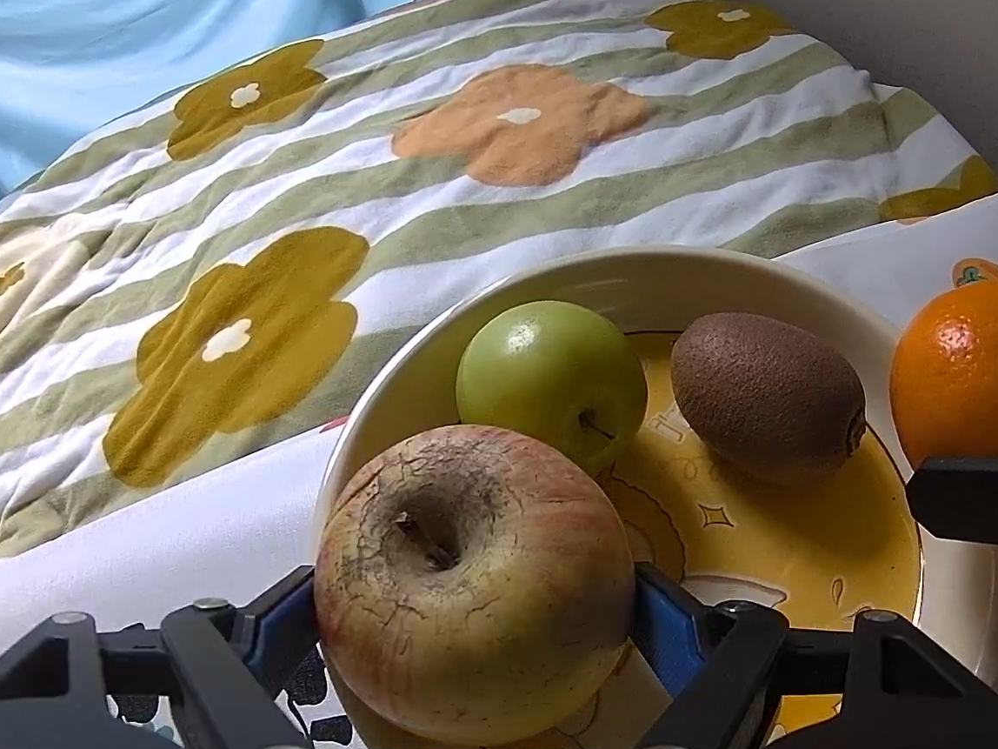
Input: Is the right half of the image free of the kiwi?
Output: no
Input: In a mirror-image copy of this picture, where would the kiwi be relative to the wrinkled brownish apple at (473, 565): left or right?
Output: left
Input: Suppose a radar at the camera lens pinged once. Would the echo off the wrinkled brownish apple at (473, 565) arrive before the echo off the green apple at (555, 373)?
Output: yes
